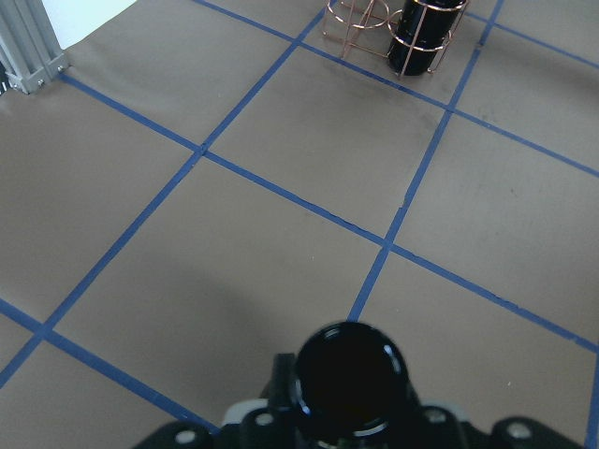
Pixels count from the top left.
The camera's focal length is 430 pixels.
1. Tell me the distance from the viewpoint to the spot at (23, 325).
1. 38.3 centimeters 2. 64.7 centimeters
1. 38.3 centimeters
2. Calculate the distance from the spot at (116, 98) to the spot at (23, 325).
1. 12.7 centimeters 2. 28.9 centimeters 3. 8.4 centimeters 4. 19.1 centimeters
2. 28.9 centimeters
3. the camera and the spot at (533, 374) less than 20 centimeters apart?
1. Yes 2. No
2. No
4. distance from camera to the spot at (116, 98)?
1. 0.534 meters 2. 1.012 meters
1. 0.534 meters
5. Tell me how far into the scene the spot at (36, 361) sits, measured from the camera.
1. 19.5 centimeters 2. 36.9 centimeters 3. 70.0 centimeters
2. 36.9 centimeters
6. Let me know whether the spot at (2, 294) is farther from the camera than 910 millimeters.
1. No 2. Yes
1. No
